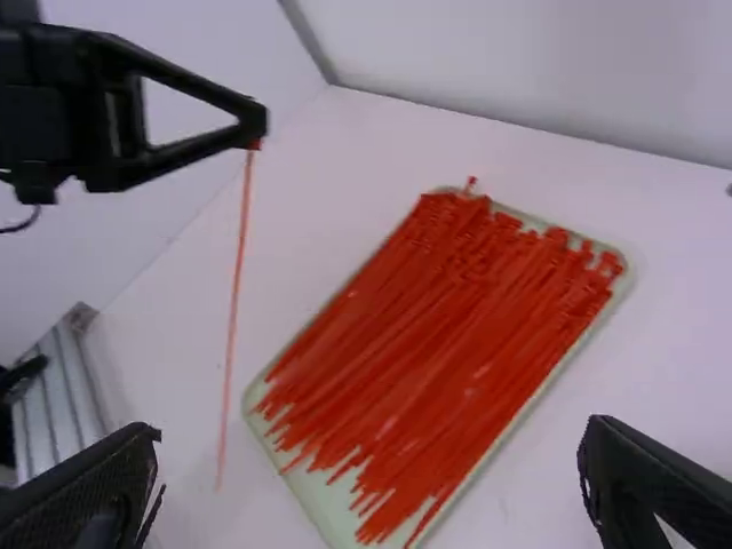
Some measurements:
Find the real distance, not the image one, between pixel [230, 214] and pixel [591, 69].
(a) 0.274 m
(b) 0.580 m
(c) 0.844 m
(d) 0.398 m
(b)
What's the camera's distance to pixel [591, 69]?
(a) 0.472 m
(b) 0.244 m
(a)
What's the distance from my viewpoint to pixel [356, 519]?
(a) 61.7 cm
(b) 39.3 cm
(b)
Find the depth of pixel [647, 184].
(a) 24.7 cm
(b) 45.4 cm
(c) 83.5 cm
(b)
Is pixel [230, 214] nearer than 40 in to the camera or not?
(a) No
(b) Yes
(b)
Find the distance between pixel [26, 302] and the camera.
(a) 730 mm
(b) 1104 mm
(a)
